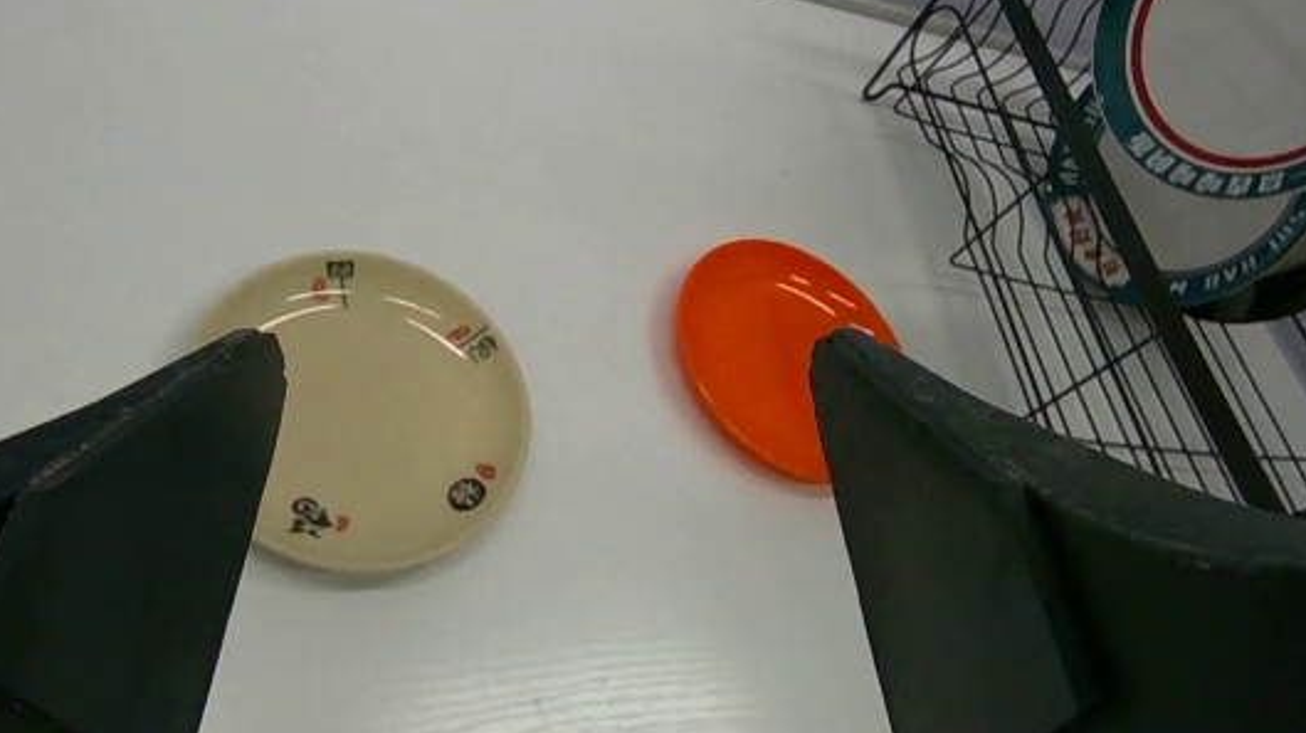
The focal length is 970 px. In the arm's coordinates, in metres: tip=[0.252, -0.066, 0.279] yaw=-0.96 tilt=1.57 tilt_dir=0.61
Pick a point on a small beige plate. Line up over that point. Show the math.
Small beige plate: at (406, 420)
Spot straight below the gripper: (286, 722)
Offset right in the image ≈ 0.030 m
Offset up in the image ≈ 0.125 m
Image right, in the arm's axes = (cos(yaw), sin(yaw)) = (cos(-0.96), sin(-0.96)) = (0.574, -0.819)
Image up, in the arm's axes = (-sin(yaw), cos(yaw)) = (0.819, 0.574)
Move = offset right × image right + offset up × image up = 0.030 × (0.574, -0.819) + 0.125 × (0.819, 0.574) = (0.120, 0.047) m
Goal = tip + move = (0.252, -0.066) + (0.120, 0.047) = (0.372, -0.019) m
Distance to move = √(0.120² + 0.047²) = 0.129 m
Lined up before the move (within 0.02 m)? 0.129 ≥ 0.02, so no
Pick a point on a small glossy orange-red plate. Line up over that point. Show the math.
Small glossy orange-red plate: at (761, 299)
Spot straight below the gripper: (286, 722)
Offset right in the image ≈ 0.227 m
Offset up in the image ≈ 0.241 m
Image right, in the arm's axes = (cos(yaw), sin(yaw)) = (cos(-0.96), sin(-0.96)) = (0.574, -0.819)
Image up, in the arm's axes = (-sin(yaw), cos(yaw)) = (0.819, 0.574)
Move = offset right × image right + offset up × image up = 0.227 × (0.574, -0.819) + 0.241 × (0.819, 0.574) = (0.328, -0.048) m
Goal = tip + move = (0.252, -0.066) + (0.328, -0.048) = (0.580, -0.114) m
Distance to move = √(0.328² + (-0.048)²) = 0.331 m
Lined up before the move (within 0.02 m)? 0.331 ≥ 0.02, so no
